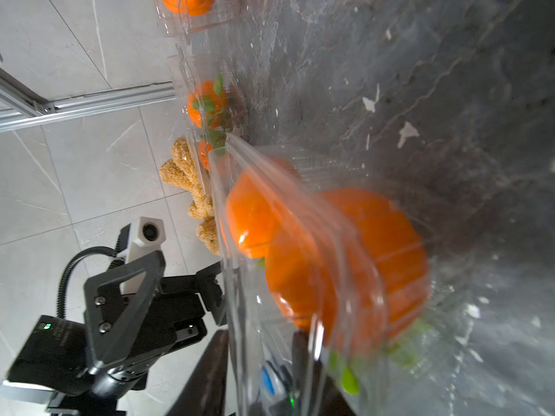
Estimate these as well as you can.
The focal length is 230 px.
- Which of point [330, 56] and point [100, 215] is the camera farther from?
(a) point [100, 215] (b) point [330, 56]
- a
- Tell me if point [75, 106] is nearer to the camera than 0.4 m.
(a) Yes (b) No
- b
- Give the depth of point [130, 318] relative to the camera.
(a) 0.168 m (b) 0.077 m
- a
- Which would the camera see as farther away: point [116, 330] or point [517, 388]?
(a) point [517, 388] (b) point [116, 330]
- b
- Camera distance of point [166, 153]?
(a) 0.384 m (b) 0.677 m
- b
